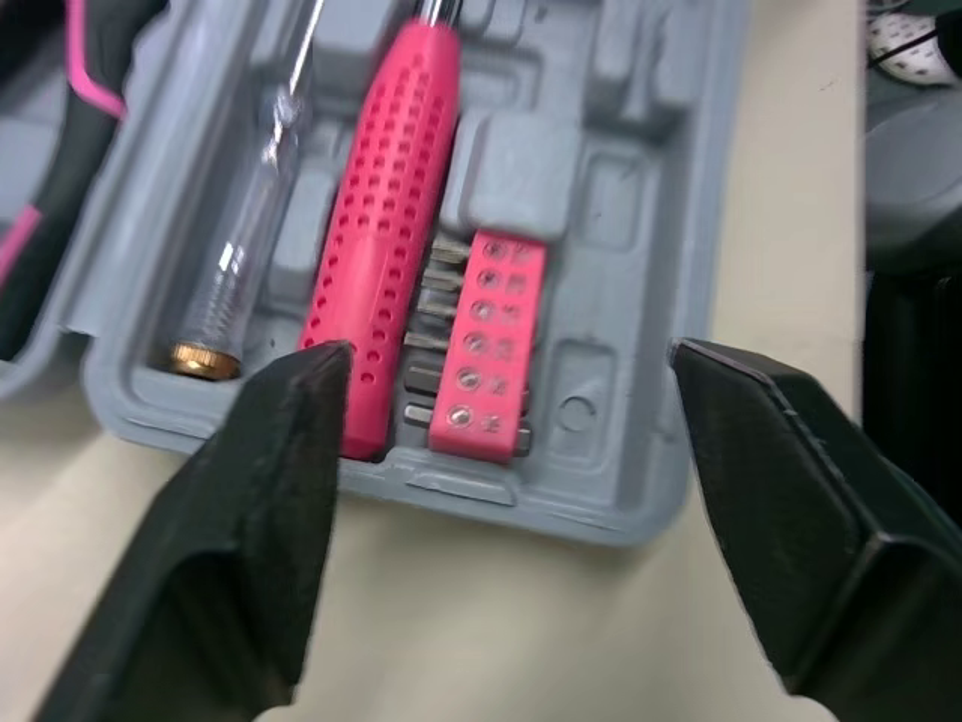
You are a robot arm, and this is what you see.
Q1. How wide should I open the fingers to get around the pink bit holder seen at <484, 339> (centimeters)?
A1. 1.7cm

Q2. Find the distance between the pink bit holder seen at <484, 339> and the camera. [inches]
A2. 4.8in

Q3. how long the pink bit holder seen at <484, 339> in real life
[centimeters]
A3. 4.8cm

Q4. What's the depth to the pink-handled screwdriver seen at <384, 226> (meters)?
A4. 0.128m

